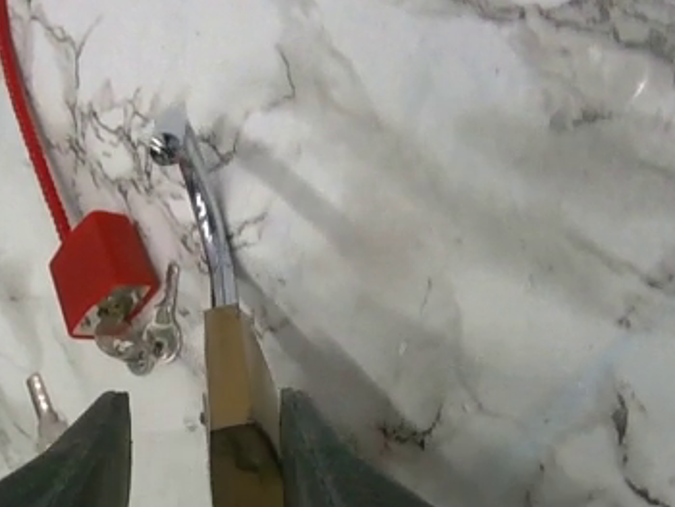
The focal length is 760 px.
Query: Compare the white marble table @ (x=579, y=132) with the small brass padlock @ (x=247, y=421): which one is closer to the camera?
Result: the small brass padlock
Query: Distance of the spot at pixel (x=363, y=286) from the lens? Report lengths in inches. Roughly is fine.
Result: 8 in
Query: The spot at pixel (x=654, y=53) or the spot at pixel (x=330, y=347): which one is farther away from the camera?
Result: the spot at pixel (x=330, y=347)
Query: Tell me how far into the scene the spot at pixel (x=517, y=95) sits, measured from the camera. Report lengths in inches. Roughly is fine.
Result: 7 in
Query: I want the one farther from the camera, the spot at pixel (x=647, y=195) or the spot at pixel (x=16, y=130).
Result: the spot at pixel (x=16, y=130)
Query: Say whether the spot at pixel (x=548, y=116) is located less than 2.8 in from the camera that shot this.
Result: no
